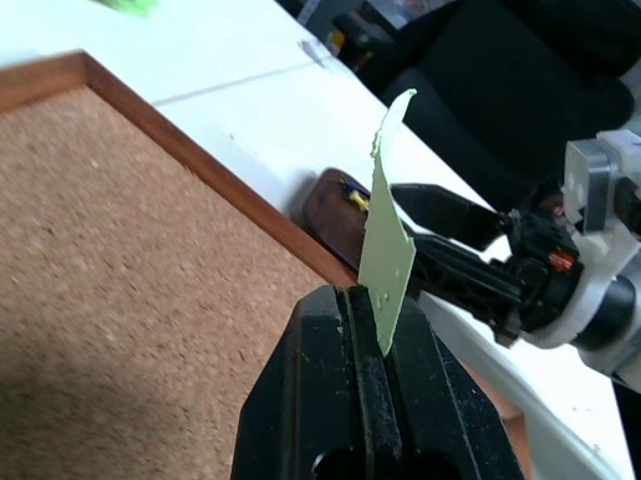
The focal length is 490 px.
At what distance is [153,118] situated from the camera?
244 mm

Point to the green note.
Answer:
[390, 243]

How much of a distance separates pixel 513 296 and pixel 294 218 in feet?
0.409

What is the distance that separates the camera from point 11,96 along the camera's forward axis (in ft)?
0.657

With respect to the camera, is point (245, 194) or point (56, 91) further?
point (245, 194)

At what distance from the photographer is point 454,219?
29.5cm

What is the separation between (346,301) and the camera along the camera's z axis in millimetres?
80

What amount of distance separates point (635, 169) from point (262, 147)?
209mm

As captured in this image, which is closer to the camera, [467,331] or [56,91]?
[56,91]

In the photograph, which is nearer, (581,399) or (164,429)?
(164,429)

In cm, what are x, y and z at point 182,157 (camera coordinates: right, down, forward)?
(-7.0, -4.2, 24.6)

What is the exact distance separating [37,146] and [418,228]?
215 mm

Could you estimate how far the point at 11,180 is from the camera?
0.570 ft

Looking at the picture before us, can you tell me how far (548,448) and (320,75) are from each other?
40.3 cm

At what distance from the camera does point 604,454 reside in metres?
0.343

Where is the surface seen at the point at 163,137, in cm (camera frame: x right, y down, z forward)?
(-7.9, -5.1, 24.5)

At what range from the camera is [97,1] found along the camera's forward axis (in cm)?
32.8

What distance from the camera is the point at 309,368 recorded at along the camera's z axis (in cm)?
6.3
